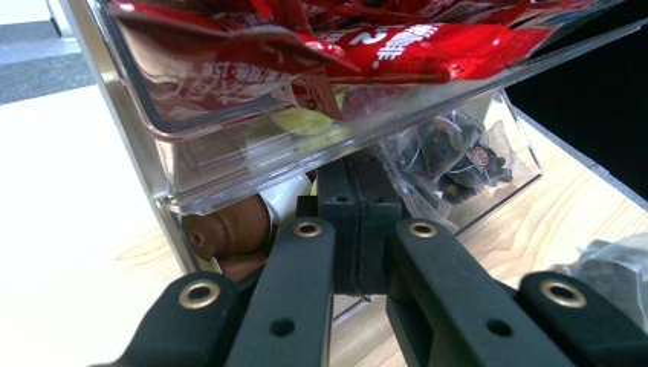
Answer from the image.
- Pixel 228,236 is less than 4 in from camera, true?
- no
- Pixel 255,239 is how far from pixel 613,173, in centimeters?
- 47.8 cm or so.
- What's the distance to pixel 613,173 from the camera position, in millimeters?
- 426 mm from the camera.
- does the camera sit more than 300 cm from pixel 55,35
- no
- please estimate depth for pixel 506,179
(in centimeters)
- Pixel 506,179 sits about 26.6 cm away.
